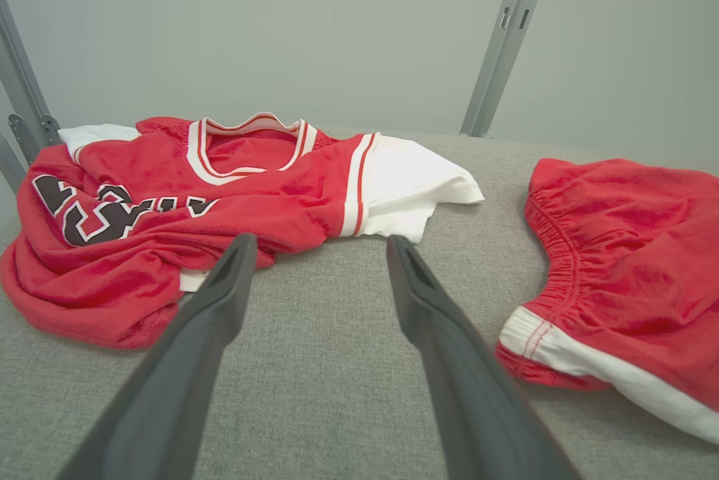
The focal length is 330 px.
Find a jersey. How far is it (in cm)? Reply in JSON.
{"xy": [163, 217], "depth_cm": 19.8}
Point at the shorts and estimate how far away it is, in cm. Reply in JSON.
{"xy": [633, 264], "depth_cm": 16.8}
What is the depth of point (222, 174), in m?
0.279
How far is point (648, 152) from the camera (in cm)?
73.4
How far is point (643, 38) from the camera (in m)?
0.596
